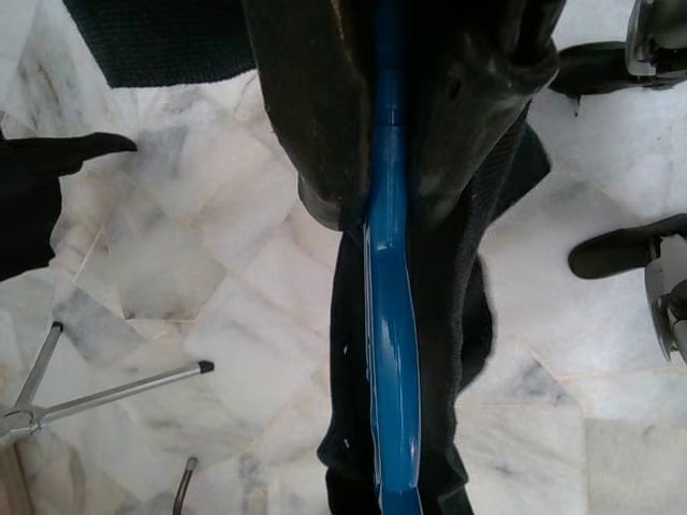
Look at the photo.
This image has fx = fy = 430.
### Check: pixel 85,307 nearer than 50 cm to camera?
nope

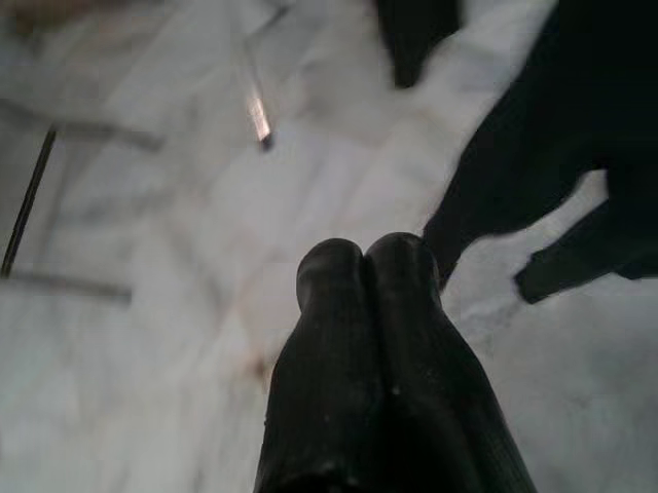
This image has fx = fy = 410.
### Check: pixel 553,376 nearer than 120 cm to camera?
yep

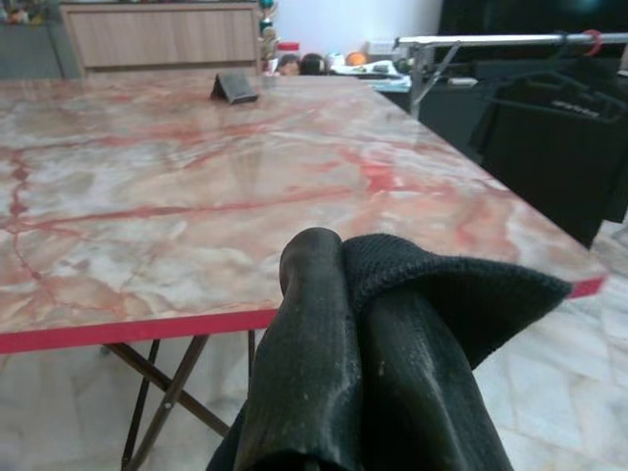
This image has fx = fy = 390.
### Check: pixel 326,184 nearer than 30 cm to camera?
nope

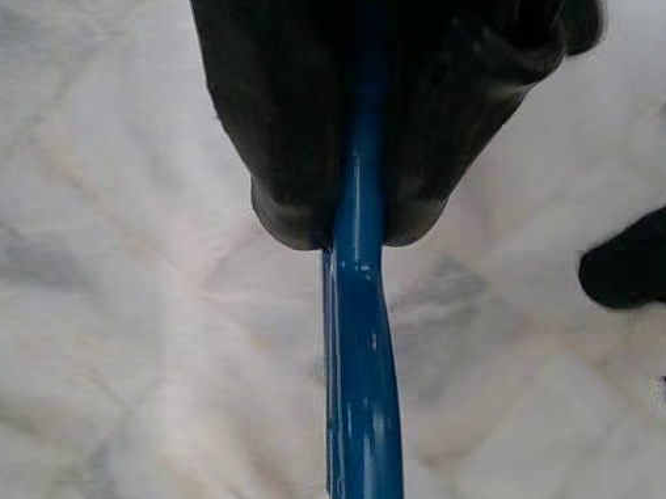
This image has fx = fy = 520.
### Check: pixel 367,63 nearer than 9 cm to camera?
yep

